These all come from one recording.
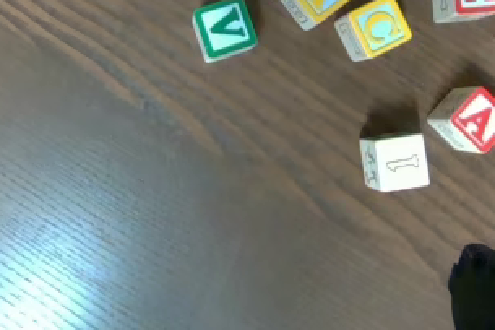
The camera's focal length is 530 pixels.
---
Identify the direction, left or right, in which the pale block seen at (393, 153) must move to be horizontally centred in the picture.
left

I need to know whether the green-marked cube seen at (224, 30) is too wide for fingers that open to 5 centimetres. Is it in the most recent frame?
no

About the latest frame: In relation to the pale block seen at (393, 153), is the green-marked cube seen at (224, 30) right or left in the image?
left

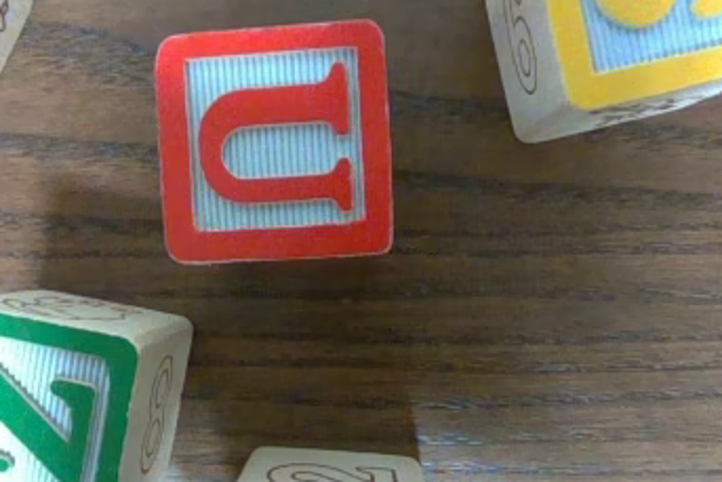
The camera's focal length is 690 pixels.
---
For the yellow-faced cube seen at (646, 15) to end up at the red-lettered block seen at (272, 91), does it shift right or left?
left

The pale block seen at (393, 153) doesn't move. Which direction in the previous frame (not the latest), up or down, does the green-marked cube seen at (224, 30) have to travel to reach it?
down

